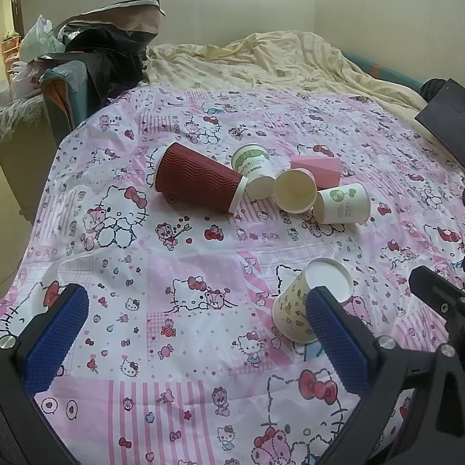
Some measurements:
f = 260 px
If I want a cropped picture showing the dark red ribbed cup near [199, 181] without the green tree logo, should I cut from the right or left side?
right
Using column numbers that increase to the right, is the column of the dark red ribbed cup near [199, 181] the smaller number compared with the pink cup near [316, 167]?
yes
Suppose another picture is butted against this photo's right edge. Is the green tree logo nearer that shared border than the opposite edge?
yes
